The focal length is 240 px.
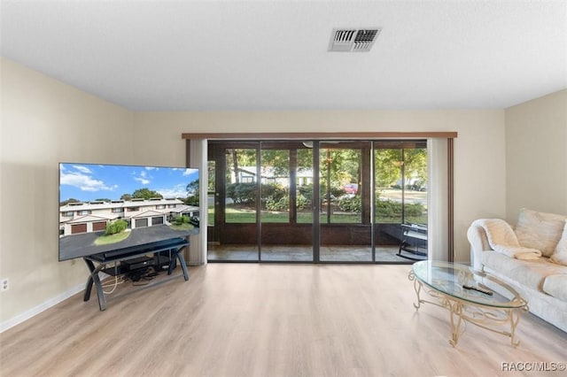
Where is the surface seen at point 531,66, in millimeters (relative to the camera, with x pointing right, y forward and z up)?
(2439, 2330, 1200)

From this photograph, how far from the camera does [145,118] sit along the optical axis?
152 inches

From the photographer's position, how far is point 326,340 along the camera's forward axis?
2.05 metres

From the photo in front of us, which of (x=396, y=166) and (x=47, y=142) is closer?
(x=47, y=142)

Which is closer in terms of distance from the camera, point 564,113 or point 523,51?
point 523,51

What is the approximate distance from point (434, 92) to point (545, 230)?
2110 mm

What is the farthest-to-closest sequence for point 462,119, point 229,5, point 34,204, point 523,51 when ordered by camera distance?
1. point 462,119
2. point 34,204
3. point 523,51
4. point 229,5

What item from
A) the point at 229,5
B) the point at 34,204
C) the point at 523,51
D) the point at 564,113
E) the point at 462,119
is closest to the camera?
the point at 229,5

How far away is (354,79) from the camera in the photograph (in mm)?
2613

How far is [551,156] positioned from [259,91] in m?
3.90

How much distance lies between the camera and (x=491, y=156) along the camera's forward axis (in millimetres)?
3721

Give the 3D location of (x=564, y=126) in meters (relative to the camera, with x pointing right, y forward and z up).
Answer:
(3.50, 2.94, 0.77)

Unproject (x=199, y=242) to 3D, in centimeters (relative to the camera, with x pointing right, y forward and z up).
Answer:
(-136, 385, -89)

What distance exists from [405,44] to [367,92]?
1044 mm

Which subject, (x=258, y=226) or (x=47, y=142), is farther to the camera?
(x=258, y=226)

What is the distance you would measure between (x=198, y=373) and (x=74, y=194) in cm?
204

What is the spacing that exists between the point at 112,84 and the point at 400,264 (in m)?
4.78

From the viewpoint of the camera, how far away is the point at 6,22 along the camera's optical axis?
1.72 m

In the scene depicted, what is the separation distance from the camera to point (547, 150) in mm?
3143

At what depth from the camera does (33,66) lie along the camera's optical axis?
2369mm

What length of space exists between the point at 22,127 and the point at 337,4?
3.08 m

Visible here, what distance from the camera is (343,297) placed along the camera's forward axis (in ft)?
9.17

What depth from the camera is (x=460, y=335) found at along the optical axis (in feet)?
6.91
